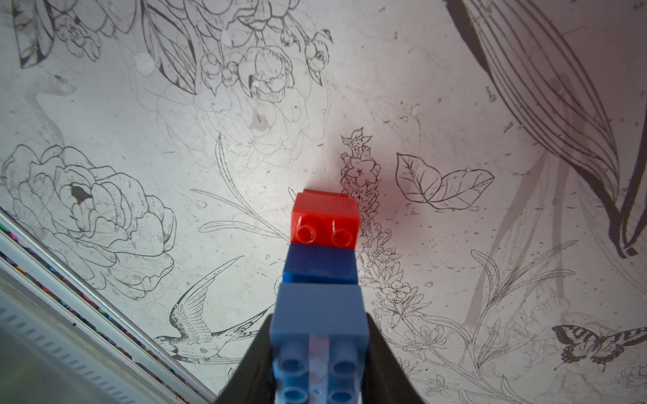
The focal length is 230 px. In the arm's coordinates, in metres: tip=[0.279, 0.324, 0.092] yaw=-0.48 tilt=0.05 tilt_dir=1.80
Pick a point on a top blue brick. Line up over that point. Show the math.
Top blue brick: at (320, 314)
Spot straight below the gripper: (319, 327)
Error right in the picture ≈ 0.001 m
Error up in the picture ≈ 0.020 m
Picture right, in the arm's axes = (cos(yaw), sin(yaw)) = (cos(-0.48), sin(-0.48)) = (0.887, -0.462)
Picture up, in the arm's axes = (-sin(yaw), cos(yaw)) = (0.462, 0.887)
Move = error right × picture right + error up × picture up = 0.001 × (0.887, -0.462) + 0.020 × (0.462, 0.887) = (0.010, 0.017) m
New position = tip + move = (0.279, 0.324) + (0.010, 0.017) = (0.289, 0.341) m
Length of the move = √(0.010² + 0.017²) = 0.01972 m
Lined up before moving (within 0.02 m)? 0.01972 < 0.02, so yes
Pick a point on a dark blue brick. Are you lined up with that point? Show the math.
Dark blue brick: at (320, 268)
Spot straight below the gripper: (319, 327)
Error right in the picture ≈ 0.001 m
Error up in the picture ≈ 0.021 m
Picture right, in the arm's axes = (cos(yaw), sin(yaw)) = (cos(-0.48), sin(-0.48)) = (0.887, -0.462)
Picture up, in the arm's axes = (-sin(yaw), cos(yaw)) = (0.462, 0.887)
Move = error right × picture right + error up × picture up = 0.001 × (0.887, -0.462) + 0.021 × (0.462, 0.887) = (0.011, 0.018) m
New position = tip + move = (0.279, 0.324) + (0.011, 0.018) = (0.290, 0.342) m
Length of the move = √(0.011² + 0.018²) = 0.021 m
Lined up (within 0.02 m)? 0.021 ≥ 0.02, so no
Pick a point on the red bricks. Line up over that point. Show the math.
Red bricks: at (326, 217)
Spot straight below the gripper: (319, 327)
Error right in the picture ≈ 0.003 m
Error up in the picture ≈ 0.034 m
Picture right, in the arm's axes = (cos(yaw), sin(yaw)) = (cos(-0.48), sin(-0.48)) = (0.887, -0.462)
Picture up, in the arm's axes = (-sin(yaw), cos(yaw)) = (0.462, 0.887)
Move = error right × picture right + error up × picture up = 0.003 × (0.887, -0.462) + 0.034 × (0.462, 0.887) = (0.018, 0.029) m
New position = tip + move = (0.279, 0.324) + (0.018, 0.029) = (0.297, 0.353) m
Length of the move = √(0.018² + 0.029²) = 0.034 m
Lined up before moving (within 0.02 m)? 0.034 ≥ 0.02, so no
